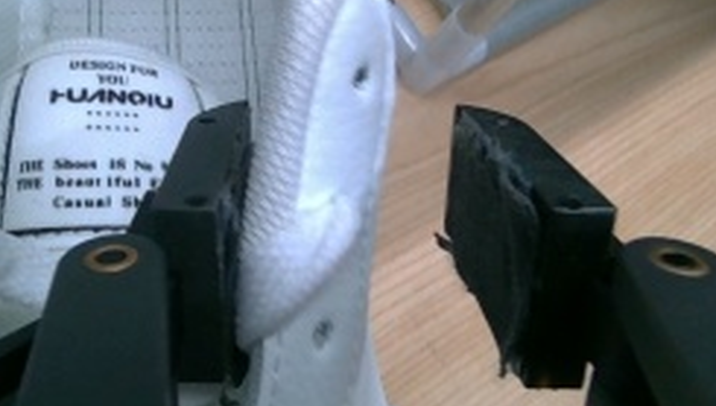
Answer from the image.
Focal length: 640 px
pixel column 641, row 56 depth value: 239 millimeters
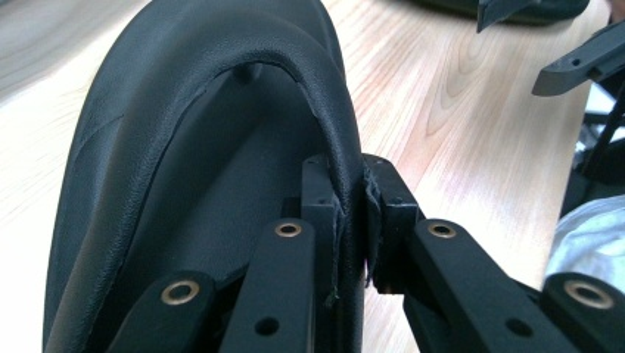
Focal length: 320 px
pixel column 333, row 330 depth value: 88 millimeters
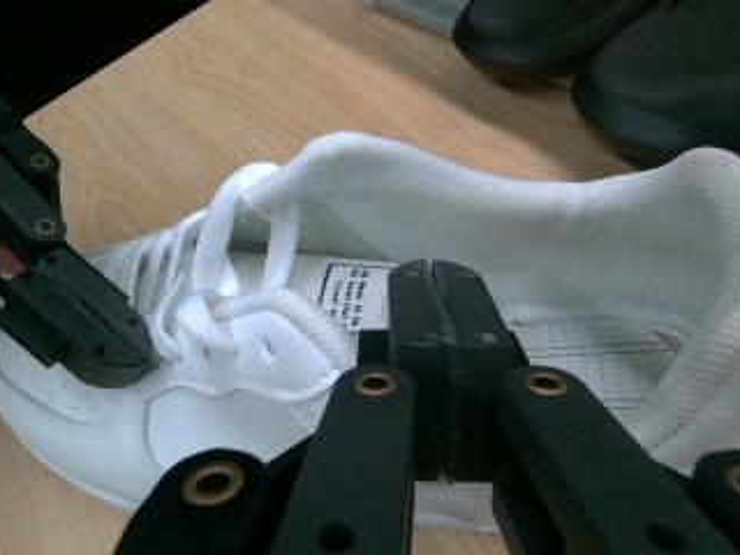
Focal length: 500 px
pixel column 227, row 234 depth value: 141 millimeters
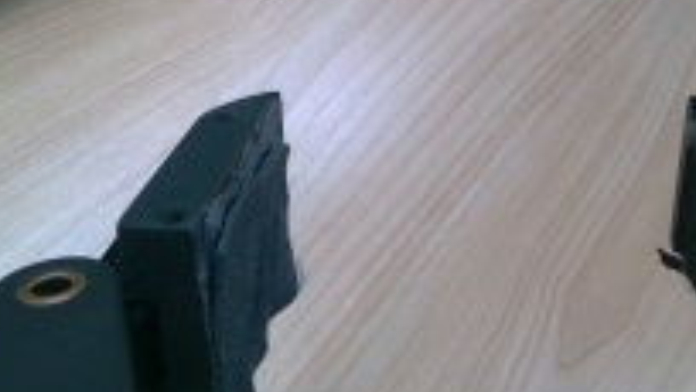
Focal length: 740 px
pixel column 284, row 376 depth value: 195 millimeters
